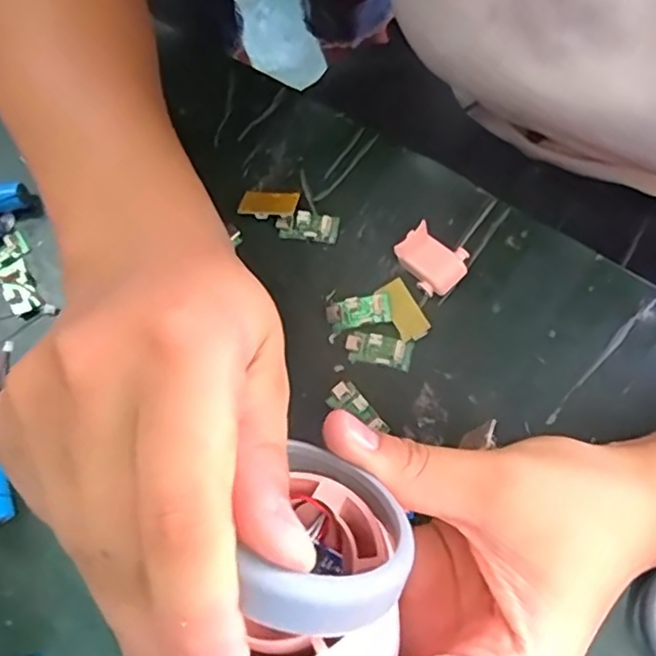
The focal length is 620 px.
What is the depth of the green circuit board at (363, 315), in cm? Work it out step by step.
Edge pixels: (327, 318), (390, 306)
Physical span ≈ 3.2 cm
Span in the image = √((390 - 327)² + (318 - 306)²) = 64 px
Depth = focal length × physical span / span in the image = 620 × 3.2 / 64 = 31.0 cm
